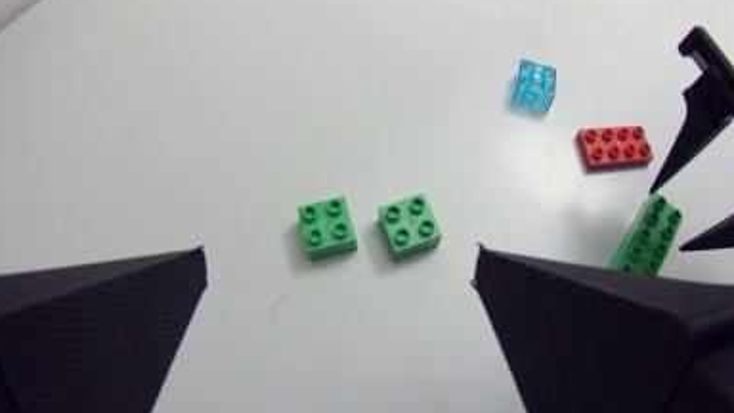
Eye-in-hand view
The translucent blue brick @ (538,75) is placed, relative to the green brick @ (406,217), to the right in this shot.
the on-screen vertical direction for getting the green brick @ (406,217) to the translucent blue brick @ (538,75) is up
